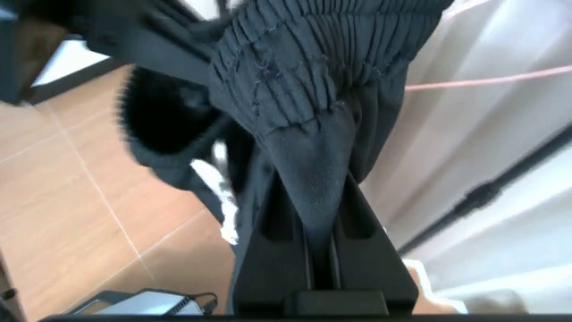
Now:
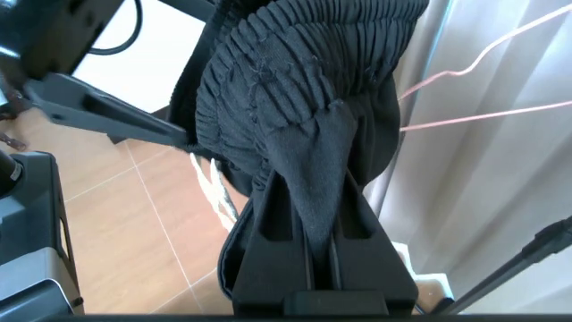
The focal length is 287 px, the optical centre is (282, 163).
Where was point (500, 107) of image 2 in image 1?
[443, 75]
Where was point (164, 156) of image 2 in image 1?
[98, 119]
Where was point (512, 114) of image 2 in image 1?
[453, 82]
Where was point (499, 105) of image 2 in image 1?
[442, 73]
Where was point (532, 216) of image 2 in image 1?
[461, 174]
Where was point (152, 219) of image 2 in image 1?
[89, 190]
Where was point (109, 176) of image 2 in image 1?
[30, 144]
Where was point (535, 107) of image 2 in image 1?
[473, 76]
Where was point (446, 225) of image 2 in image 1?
[388, 185]
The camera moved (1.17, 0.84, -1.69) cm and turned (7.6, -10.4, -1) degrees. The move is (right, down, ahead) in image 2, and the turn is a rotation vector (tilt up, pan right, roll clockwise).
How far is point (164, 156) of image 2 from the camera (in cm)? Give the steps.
In image 1: (98, 119)
Lens distortion: small
Corrected for the turn = (98, 119) rotated by (-7.6, 10.4, 1) degrees = (166, 157)
Disparity in x = 166 - 164 = 2 px, too small to triangulate
Depth by eye ~ 171.9 cm
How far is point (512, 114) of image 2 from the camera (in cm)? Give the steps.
In image 1: (453, 82)
Lens distortion: too large to triangulate
Depth by eye ~ 54.2 cm
